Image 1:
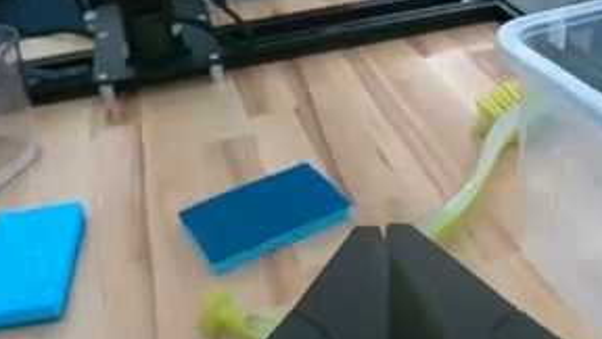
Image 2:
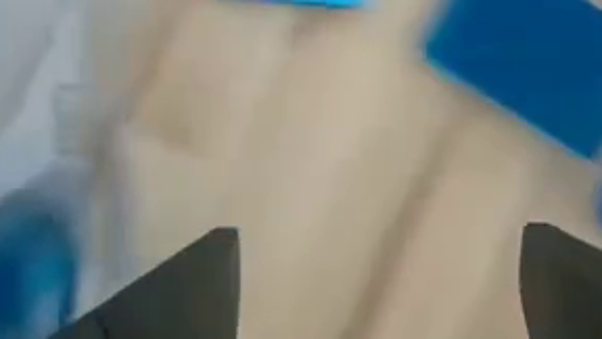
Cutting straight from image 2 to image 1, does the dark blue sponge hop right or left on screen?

left

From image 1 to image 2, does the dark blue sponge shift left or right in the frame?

right

